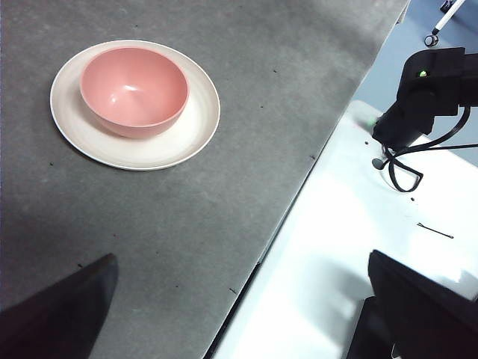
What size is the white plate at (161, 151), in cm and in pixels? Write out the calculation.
Physical size ≈ 20.1 cm
Edge pixels: (50, 105), (219, 105)
Size in pixels = 219 - 50 = 169 px
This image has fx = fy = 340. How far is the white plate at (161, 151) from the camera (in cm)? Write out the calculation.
Depth = focal length * physical size / size in pixels = 340 * 20.1 / 169 = 40.4 cm
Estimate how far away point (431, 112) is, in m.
0.416
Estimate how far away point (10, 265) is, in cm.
32.6
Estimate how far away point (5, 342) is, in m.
0.072
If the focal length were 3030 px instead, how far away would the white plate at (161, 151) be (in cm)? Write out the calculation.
Depth = focal length * physical size / size in pixels = 3030 * 20.1 / 169 = 360.4 cm
